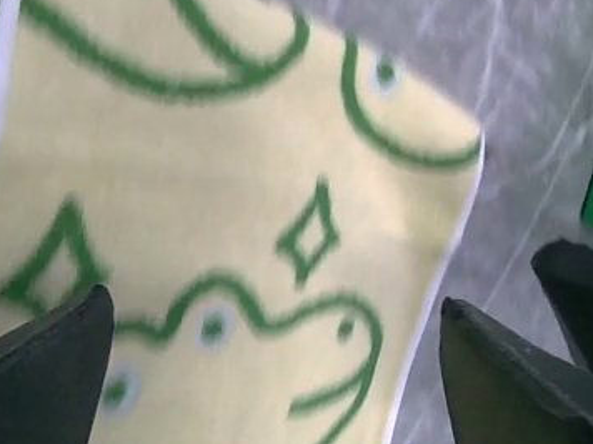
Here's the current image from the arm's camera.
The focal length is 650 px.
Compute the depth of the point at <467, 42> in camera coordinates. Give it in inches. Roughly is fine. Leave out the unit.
14
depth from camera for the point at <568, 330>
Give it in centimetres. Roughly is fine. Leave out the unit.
24
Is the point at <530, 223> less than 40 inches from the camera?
yes
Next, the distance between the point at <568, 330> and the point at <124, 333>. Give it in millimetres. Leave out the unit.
164
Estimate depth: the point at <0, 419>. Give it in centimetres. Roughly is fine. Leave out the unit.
10
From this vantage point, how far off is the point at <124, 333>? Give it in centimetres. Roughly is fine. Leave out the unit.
24
